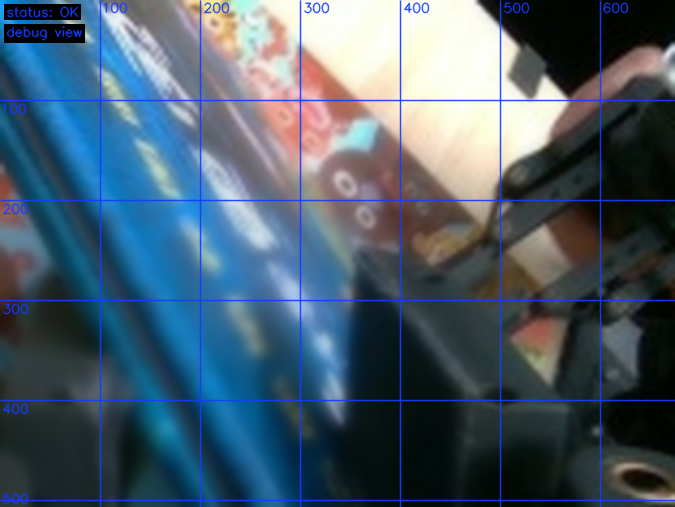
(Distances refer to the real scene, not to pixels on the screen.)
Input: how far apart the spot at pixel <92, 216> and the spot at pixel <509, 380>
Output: approx. 39 millimetres
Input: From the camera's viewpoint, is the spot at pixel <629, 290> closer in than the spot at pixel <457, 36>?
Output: yes
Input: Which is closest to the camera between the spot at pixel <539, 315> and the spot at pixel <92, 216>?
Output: the spot at pixel <92, 216>
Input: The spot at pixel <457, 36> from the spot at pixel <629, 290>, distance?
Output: approx. 268 millimetres
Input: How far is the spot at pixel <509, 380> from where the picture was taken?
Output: approx. 82 millimetres
